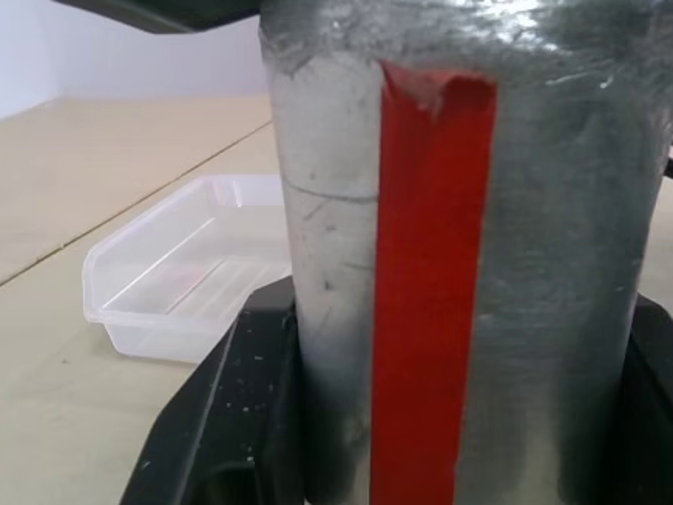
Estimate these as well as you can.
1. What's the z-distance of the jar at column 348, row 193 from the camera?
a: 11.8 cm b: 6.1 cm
b: 6.1 cm
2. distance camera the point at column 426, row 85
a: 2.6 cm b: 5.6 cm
b: 5.6 cm
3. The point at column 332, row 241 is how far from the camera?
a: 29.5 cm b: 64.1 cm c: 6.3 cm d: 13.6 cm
c: 6.3 cm
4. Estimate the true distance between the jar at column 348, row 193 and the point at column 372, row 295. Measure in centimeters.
1.1 cm
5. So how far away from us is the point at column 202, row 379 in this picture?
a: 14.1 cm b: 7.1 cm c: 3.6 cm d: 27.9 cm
b: 7.1 cm
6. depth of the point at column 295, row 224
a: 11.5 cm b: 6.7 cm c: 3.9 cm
b: 6.7 cm
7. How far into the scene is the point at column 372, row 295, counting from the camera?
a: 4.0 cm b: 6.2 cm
b: 6.2 cm
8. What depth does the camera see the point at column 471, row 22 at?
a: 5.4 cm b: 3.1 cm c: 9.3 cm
a: 5.4 cm
